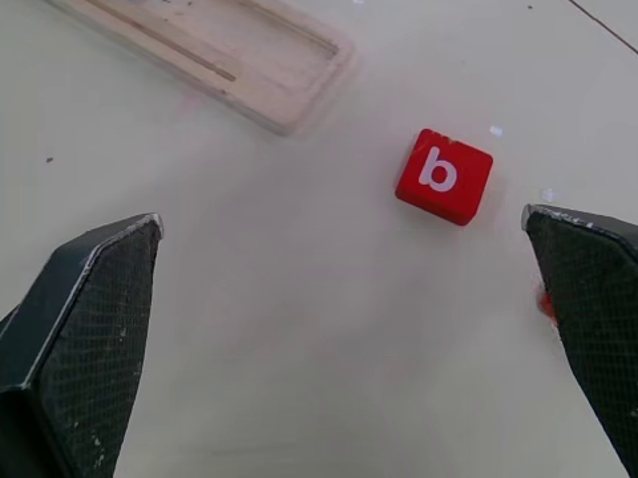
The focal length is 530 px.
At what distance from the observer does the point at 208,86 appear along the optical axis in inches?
8.41

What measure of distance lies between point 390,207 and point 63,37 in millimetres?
157

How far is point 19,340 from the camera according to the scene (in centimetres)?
6.0

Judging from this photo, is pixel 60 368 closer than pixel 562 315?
Yes

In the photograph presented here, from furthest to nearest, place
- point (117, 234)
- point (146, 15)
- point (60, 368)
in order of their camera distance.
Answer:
point (146, 15)
point (117, 234)
point (60, 368)

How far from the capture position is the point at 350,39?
236mm

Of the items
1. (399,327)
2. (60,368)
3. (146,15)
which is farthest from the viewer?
(146,15)

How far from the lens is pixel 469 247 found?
0.19m

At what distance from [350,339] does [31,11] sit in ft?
0.65

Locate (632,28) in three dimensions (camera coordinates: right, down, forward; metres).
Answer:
(0.153, -0.103, 0.256)

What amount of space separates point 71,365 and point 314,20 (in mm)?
212

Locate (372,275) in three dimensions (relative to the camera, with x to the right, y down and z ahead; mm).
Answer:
(19, 12, 184)

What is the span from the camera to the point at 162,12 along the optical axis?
0.748ft

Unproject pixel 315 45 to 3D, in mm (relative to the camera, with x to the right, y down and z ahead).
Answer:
(-1, -87, 232)

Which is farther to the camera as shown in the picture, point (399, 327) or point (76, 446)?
point (399, 327)

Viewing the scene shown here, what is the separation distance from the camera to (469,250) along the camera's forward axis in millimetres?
193

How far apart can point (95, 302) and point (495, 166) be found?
17.9cm

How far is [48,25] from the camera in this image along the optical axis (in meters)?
0.22

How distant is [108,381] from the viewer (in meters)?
0.07

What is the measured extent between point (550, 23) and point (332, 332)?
0.20m

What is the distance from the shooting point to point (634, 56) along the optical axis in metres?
0.25

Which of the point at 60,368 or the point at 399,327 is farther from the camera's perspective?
the point at 399,327

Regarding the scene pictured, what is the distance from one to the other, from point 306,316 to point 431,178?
0.232 feet
